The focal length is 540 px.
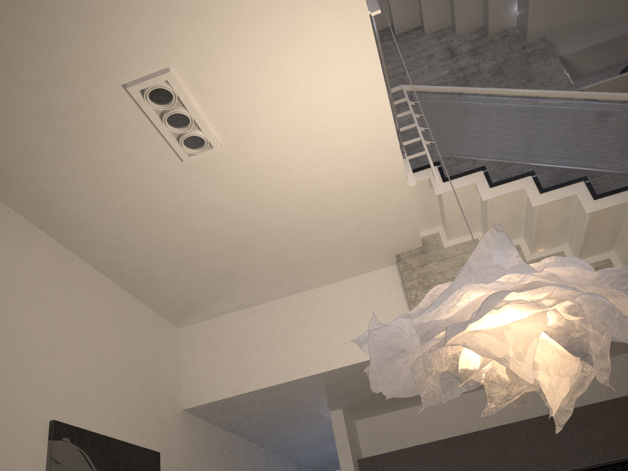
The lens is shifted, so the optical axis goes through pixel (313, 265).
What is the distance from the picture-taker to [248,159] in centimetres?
350

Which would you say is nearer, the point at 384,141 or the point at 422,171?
the point at 384,141

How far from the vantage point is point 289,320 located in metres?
5.05

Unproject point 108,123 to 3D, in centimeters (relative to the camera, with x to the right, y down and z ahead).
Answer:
(-115, -80, 305)

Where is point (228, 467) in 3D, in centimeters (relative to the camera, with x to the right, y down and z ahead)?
(-87, 206, 555)

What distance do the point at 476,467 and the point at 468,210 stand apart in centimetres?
270

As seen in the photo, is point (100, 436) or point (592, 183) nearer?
point (100, 436)

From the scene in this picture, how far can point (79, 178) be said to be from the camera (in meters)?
3.38

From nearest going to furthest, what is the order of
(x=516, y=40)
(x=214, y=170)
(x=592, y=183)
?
(x=214, y=170)
(x=592, y=183)
(x=516, y=40)

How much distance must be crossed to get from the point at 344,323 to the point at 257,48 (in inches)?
107

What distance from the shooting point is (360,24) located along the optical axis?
2787mm

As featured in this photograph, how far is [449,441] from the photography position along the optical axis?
5.62 meters

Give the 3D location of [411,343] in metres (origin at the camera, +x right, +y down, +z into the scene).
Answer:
(0.32, 0.26, 1.79)

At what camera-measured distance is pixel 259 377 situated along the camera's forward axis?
4.88 meters

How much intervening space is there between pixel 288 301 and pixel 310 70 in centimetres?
260

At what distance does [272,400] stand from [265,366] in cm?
44

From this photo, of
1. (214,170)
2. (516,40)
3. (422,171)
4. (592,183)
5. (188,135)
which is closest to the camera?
(188,135)

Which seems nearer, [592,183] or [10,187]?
[10,187]

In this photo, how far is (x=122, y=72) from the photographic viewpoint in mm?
2789

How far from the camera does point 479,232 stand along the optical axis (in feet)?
15.4

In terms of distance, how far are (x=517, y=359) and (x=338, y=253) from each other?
9.98ft

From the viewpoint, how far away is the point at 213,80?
293 centimetres

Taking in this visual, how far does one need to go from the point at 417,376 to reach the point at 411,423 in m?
4.57
